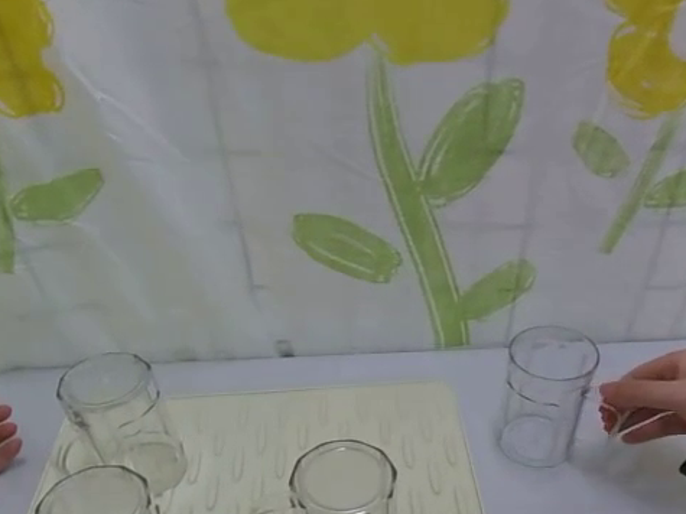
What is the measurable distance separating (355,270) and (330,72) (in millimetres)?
216

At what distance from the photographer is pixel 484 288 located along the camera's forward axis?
0.709 meters

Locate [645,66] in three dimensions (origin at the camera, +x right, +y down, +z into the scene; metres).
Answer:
(0.255, -0.176, 0.583)

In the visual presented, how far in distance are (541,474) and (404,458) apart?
0.128 m

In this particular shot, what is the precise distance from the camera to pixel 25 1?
533 millimetres

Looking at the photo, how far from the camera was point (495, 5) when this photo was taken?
55.5 cm

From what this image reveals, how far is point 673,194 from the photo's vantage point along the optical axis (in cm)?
65.2

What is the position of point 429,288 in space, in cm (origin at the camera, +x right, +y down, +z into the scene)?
(9.2, 3.7, 71.8)

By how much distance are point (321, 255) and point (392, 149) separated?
13.5cm

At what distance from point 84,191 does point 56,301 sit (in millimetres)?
144

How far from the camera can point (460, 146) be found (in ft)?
2.039

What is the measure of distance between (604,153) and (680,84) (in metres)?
0.086

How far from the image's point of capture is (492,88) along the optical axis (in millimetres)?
589

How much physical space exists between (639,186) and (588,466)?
0.296 metres

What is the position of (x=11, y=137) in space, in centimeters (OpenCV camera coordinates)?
(-27.2, -10.7, 60.1)

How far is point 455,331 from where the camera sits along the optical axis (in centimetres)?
74.9

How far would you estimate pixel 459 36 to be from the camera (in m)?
0.568

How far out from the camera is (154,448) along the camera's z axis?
2.080ft
